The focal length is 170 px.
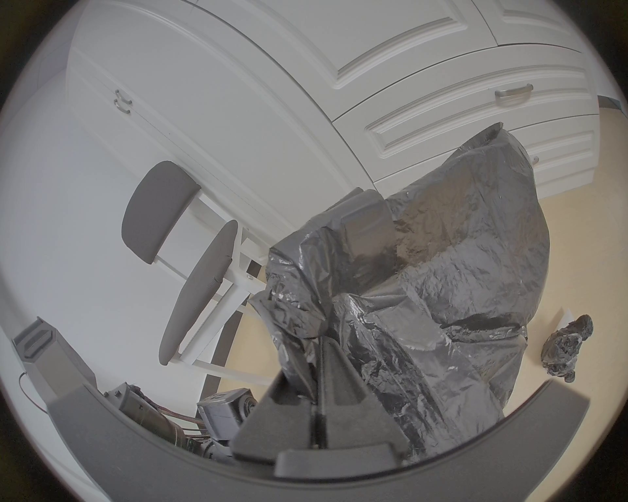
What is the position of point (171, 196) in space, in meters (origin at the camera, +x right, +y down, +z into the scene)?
(-0.492, -0.191, 0.463)

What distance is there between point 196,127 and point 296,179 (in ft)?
1.105

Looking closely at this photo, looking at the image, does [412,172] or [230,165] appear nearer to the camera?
[412,172]

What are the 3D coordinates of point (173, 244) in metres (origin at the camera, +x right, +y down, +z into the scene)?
(-0.670, -0.034, 0.662)

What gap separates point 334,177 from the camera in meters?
0.429

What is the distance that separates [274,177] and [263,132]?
13.7cm

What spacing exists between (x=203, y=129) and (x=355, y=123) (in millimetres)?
407

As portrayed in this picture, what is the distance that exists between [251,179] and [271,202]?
0.338 feet

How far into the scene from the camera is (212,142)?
389mm

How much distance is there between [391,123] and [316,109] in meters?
0.159

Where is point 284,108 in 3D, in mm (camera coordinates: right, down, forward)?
(-62, -312, 296)

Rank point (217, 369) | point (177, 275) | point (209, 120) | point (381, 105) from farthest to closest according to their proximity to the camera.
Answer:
point (177, 275), point (217, 369), point (209, 120), point (381, 105)

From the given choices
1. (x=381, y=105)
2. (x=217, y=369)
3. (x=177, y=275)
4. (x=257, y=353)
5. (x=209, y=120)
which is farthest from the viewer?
(x=257, y=353)

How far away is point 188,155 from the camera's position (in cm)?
43.1

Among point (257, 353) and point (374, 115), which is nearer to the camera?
point (374, 115)

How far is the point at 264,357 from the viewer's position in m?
0.711

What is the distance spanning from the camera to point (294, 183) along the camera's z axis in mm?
472

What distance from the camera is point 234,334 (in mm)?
972

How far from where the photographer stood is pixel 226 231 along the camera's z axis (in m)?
0.464

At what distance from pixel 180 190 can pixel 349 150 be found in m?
0.556

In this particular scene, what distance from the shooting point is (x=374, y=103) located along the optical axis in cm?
25.4

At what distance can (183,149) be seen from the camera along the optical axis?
1.350 feet

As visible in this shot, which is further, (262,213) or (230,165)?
(262,213)
